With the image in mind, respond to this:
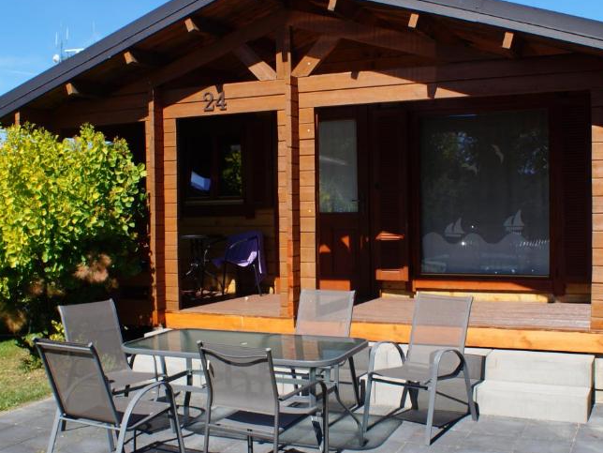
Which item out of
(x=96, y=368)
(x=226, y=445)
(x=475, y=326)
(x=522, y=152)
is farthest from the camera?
(x=522, y=152)

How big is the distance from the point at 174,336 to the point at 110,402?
5.21 ft

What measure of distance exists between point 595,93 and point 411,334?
2504 mm

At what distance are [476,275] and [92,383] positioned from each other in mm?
5395

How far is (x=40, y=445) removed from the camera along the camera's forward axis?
563 cm

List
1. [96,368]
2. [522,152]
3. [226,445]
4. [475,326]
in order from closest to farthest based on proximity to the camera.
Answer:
[96,368] < [226,445] < [475,326] < [522,152]

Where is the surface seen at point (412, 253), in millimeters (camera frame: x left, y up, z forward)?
(-1305, -320, 9083)

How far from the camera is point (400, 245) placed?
8.97 m

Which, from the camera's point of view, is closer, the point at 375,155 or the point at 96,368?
the point at 96,368

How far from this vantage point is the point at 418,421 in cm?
605

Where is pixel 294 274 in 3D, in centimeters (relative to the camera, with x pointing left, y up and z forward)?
(7, -47, 755)

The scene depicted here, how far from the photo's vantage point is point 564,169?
836 cm

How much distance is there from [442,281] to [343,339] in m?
3.64

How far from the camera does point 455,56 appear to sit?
6891 mm

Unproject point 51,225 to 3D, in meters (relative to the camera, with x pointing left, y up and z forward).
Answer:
(2.42, 0.01, 7.57)

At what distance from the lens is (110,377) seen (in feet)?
18.0

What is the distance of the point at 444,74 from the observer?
695 cm

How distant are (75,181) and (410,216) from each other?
3809 mm

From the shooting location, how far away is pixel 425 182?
9150 mm

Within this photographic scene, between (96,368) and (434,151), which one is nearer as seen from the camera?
(96,368)

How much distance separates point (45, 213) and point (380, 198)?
381 centimetres

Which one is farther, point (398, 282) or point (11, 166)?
point (398, 282)

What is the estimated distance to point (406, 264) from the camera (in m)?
8.96
